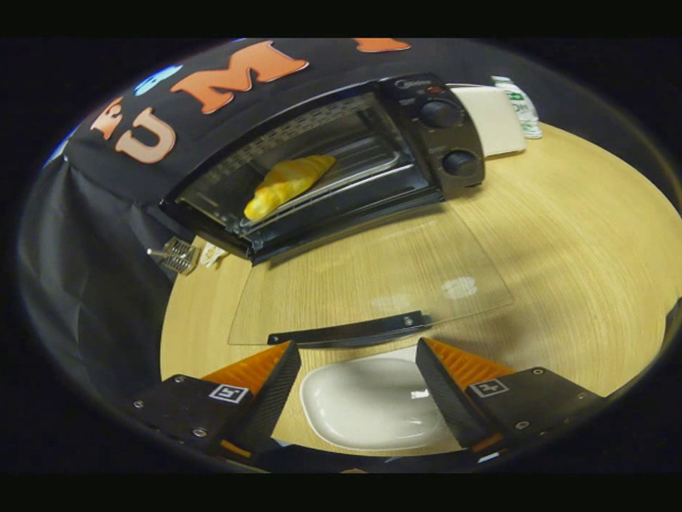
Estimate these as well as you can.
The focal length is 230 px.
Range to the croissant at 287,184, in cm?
about 27.6 cm

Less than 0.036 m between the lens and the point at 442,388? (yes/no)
no

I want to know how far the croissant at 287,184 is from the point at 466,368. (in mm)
about 281 mm

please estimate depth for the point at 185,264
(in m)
about 0.524 m

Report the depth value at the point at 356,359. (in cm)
about 18.4 cm

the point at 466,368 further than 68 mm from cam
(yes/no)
yes

